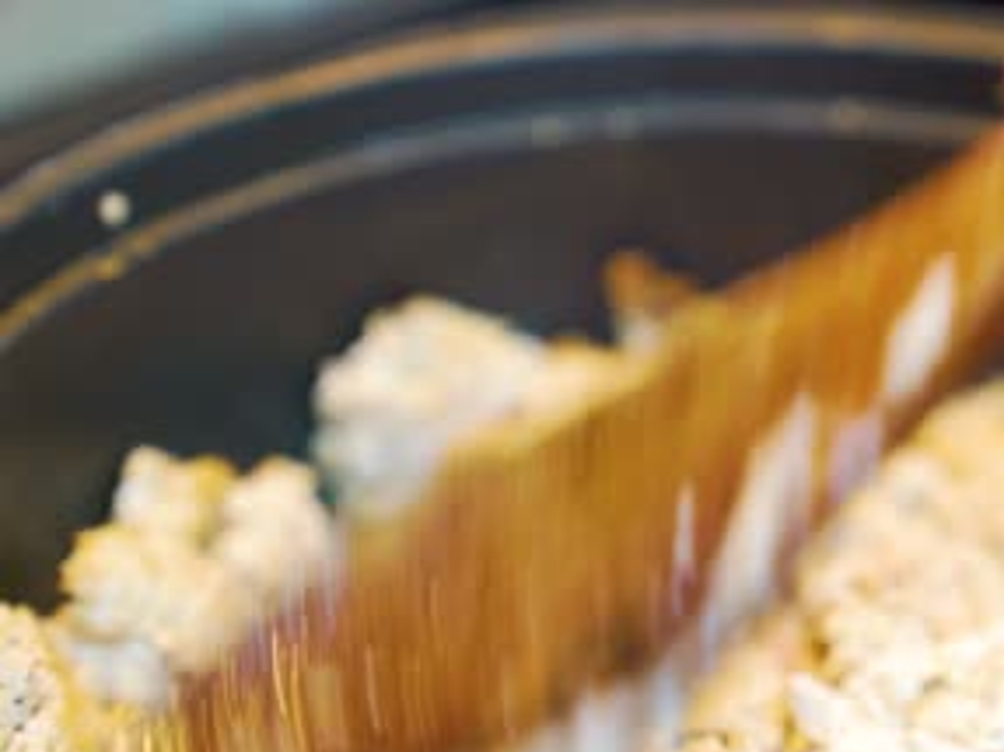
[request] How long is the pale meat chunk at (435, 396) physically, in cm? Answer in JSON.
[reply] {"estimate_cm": 4.5}
